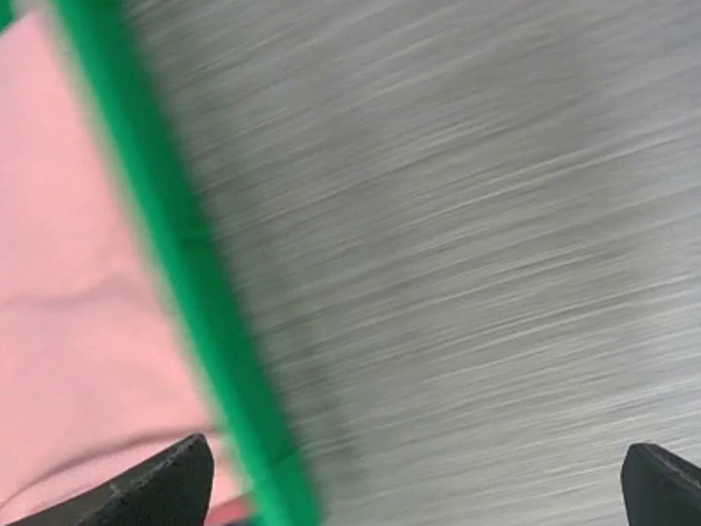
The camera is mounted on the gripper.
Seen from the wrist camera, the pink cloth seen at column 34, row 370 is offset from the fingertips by 21.5 cm left.
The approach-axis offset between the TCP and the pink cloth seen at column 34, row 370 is 15.6 cm.
